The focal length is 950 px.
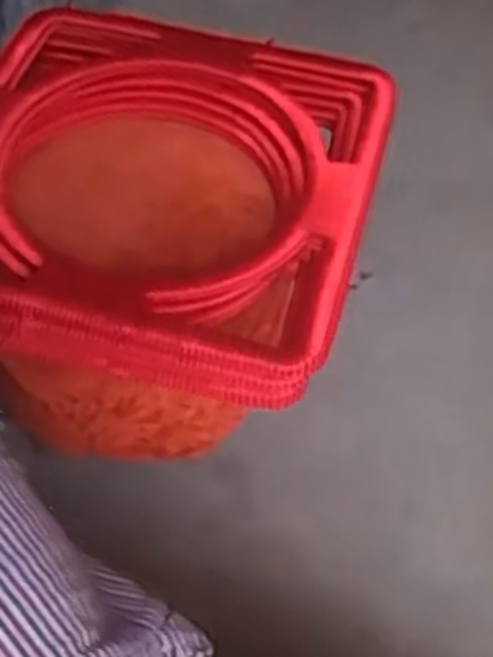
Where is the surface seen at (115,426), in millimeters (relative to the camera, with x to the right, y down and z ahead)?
(-110, 82, 797)

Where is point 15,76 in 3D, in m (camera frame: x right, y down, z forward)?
(-0.203, -0.222, 0.821)

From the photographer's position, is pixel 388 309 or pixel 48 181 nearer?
pixel 48 181

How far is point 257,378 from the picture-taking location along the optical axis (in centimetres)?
64.3

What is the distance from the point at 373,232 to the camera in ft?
3.972

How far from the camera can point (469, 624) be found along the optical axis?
34.02 inches

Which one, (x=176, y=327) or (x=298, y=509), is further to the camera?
(x=298, y=509)

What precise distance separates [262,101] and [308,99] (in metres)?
0.064

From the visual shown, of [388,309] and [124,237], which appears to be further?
[388,309]

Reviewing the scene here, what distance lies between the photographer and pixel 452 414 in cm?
98.6

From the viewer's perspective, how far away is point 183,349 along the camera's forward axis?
63.3cm

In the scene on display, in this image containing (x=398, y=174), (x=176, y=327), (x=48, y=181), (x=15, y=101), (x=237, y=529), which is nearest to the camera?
(x=176, y=327)

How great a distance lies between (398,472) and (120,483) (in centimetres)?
27.2

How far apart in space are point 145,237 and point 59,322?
0.511ft

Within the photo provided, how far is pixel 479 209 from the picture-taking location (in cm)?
118.9

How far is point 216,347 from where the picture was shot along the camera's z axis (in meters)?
0.624

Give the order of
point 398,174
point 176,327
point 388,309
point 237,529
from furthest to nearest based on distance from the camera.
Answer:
1. point 398,174
2. point 388,309
3. point 237,529
4. point 176,327

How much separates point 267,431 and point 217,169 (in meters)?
0.280

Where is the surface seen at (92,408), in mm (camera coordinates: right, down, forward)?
(-125, 65, 768)

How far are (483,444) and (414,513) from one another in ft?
0.344

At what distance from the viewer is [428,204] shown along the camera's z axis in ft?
3.941

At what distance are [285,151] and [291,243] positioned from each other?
4.78 inches

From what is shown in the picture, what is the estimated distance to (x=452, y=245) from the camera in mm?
1164
